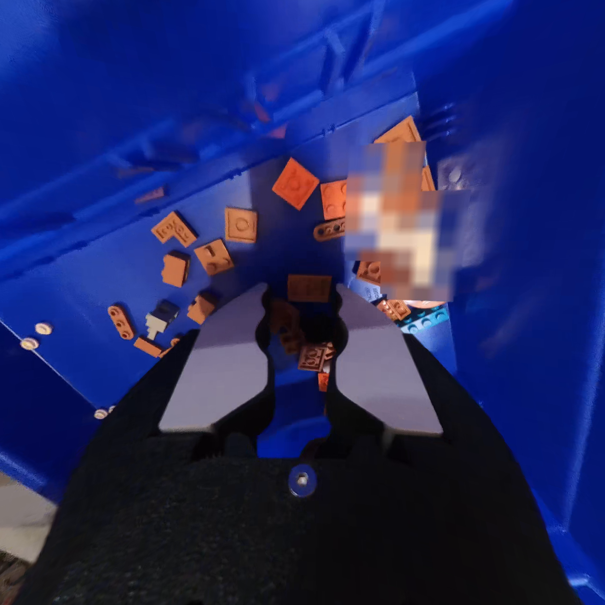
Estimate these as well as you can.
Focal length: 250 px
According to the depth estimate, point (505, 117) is 2.9in from the camera.
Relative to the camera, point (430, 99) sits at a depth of 3.9in.
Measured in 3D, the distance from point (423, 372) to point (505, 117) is 3.1in.
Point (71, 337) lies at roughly 6.4in from the camera.
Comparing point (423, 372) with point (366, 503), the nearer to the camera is point (366, 503).
